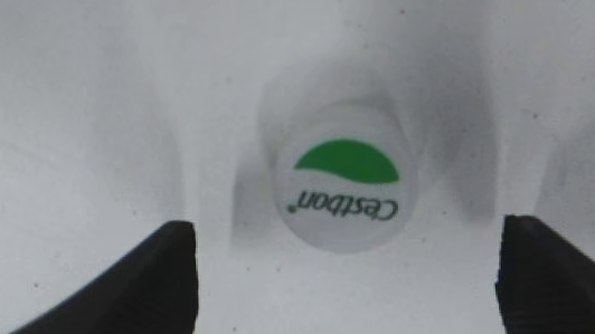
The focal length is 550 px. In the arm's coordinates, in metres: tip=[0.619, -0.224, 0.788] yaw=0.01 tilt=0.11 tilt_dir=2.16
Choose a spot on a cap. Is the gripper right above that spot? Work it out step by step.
Cap: pixel (343, 192)
Going straight down, the gripper lands at: (351, 246)
Gap right in the picture ≈ -0.002 m
Gap up in the picture ≈ 0.018 m
Picture right, in the arm's axes = (cos(yaw), sin(yaw)) = (cos(0.01), sin(0.01)) = (1.000, 0.010)
Picture up, in the arm's axes = (-sin(yaw), cos(yaw)) = (-0.010, 1.000)
Move = gap right · picture right + gap up · picture up = -0.002 · (1.000, 0.010) + 0.018 · (-0.010, 1.000) = (-0.002, 0.018) m
Target = tip + move = (0.619, -0.224) + (-0.002, 0.018) = (0.617, -0.206) m
Distance to move = √((-0.002)² + 0.018²) = 0.018 m
Lined up (within 0.02 m)? 0.018 < 0.02, so yes
